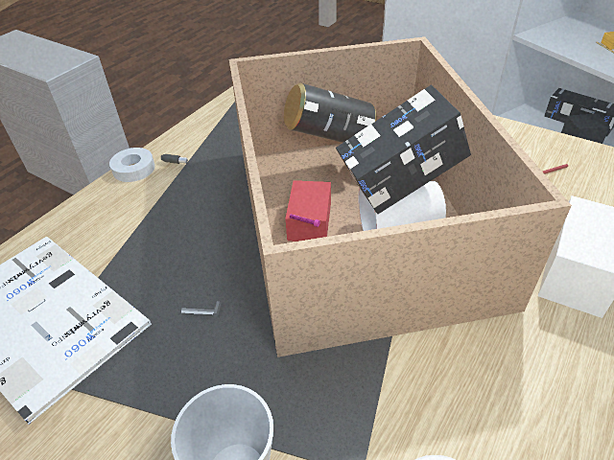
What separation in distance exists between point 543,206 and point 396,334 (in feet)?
0.706

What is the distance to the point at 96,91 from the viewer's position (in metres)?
1.677

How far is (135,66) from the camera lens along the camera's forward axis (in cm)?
271.0

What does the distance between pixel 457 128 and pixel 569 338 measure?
0.900 feet

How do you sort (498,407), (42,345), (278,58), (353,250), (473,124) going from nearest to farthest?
(353,250) < (498,407) < (42,345) < (473,124) < (278,58)

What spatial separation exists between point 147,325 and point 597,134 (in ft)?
4.709

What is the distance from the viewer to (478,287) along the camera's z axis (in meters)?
0.550

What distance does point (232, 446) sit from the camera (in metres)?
0.498

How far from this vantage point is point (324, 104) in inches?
27.06

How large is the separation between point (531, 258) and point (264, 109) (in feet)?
1.497

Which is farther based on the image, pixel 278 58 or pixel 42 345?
pixel 278 58

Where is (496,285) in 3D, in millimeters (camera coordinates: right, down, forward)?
(209, 61, 554)

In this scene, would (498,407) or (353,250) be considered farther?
(498,407)

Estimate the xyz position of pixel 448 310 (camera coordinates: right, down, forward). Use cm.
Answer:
(16.1, 9.2, 57.1)

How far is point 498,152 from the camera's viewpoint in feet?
1.923

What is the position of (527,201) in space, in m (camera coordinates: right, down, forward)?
(0.238, -0.031, 0.542)

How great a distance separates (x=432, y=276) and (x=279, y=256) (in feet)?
0.555

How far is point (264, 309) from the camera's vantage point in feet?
2.030

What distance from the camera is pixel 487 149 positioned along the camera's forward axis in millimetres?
610

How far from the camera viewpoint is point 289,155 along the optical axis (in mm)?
842

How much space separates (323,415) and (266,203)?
34.0 centimetres

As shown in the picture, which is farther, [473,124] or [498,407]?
[473,124]

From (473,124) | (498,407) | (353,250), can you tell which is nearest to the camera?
(353,250)
